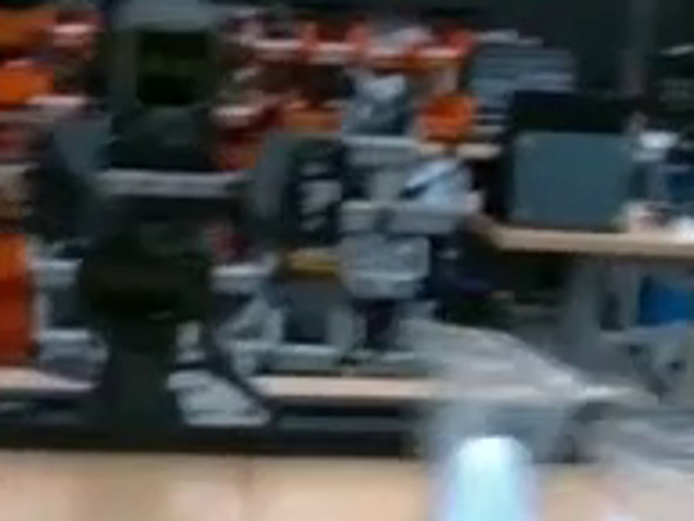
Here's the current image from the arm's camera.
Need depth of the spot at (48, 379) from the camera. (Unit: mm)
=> Estimated at 806 mm.
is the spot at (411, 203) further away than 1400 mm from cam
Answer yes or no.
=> Yes.
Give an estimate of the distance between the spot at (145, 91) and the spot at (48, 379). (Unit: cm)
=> roughly 30.1 cm
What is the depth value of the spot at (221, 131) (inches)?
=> Approximately 25.6 in.
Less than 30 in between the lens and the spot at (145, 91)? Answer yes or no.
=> Yes.
